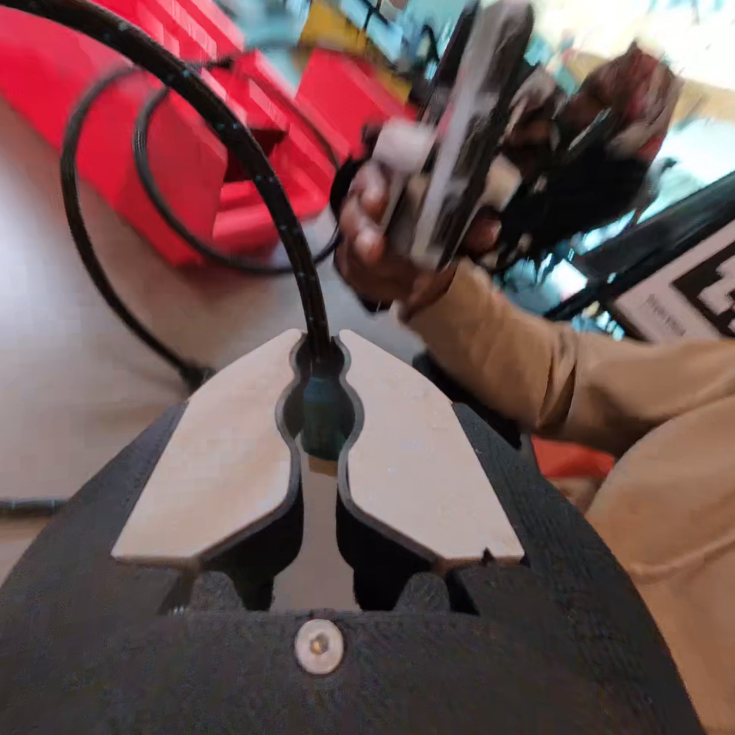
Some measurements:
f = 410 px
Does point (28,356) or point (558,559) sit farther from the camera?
point (28,356)
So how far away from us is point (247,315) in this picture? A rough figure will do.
about 33 cm
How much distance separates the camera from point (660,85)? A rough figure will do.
about 137 cm
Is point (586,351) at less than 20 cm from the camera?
no
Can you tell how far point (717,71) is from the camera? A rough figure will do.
about 487 cm
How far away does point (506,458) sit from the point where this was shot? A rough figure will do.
about 9 cm
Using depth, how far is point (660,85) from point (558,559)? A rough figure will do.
about 179 cm
